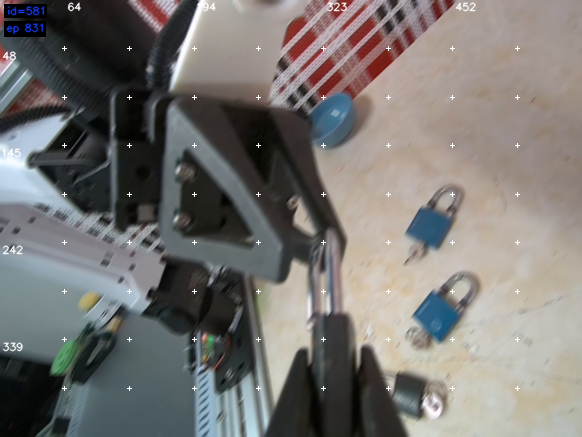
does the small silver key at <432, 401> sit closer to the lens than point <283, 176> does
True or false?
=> False
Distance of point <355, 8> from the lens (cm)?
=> 60 centimetres
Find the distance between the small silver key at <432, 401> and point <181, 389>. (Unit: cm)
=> 41 centimetres
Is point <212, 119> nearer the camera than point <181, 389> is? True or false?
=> True
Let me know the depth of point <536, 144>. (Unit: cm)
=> 34 centimetres
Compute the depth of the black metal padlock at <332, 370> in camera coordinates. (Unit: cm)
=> 8 centimetres
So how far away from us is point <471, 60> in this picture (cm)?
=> 47 centimetres
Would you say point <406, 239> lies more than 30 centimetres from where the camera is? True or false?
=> True
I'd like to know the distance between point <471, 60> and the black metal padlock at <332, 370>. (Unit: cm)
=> 56 centimetres
